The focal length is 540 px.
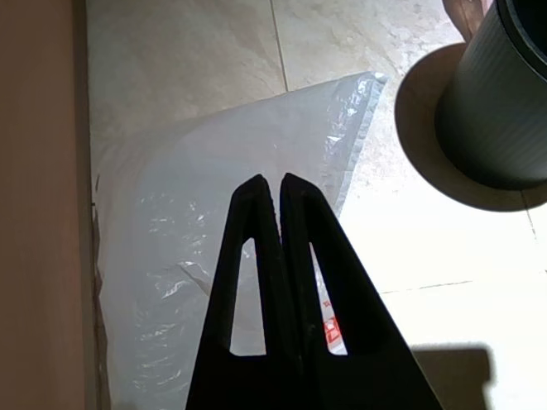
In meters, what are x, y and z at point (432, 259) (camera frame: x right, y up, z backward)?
(0.211, -0.075, -0.757)

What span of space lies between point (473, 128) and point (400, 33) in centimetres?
27.4

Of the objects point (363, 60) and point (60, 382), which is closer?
point (60, 382)

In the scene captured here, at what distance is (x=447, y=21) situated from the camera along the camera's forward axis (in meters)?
0.936

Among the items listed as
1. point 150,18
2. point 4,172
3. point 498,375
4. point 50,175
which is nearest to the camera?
point 4,172

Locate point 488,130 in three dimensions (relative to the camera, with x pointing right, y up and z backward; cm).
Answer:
(26.0, 9.1, -69.4)

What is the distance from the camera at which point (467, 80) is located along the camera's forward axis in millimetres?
687

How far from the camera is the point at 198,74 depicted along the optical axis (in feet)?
2.786

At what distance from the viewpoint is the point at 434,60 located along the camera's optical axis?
0.900 metres

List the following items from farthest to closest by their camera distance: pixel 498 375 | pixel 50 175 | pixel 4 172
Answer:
pixel 498 375 → pixel 50 175 → pixel 4 172

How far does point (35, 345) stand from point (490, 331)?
22.21 inches

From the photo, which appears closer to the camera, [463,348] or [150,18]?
[463,348]

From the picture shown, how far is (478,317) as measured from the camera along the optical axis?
0.733m

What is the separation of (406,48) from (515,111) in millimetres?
321

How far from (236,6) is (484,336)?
634 mm

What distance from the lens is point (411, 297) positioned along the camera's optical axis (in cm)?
73.6

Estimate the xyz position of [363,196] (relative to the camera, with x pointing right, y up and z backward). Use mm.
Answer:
(123, 11, -785)

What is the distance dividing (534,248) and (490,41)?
1.028ft

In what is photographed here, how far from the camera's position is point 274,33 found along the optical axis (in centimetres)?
89.6

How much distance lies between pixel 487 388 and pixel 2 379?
1.917 feet

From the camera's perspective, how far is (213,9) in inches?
35.64

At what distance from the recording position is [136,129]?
0.798 m
